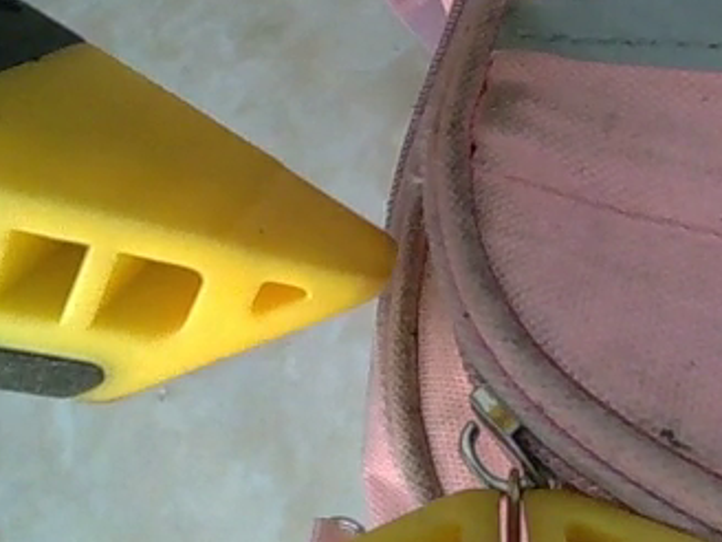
Tell which is farther away: the spot at 280,488 or the spot at 663,104.
=> spot at 280,488
Distance of the spot at 5,131 from the lens? In millimeters, please. Digits only.
=> 104
Depth reading at the spot at 161,300? In millimeters, please. Digits only.
=> 111
Estimate how far the spot at 663,104 lies from the spot at 461,353 in the physical scene. In millimeters, please. Digits only.
=> 38
Say which is more distant from the camera: the spot at 674,353 or the spot at 412,12.
=> spot at 412,12
is the spot at 461,353 closer than 46 mm to the camera
Write 1 for yes and 0 for no.
=> 0
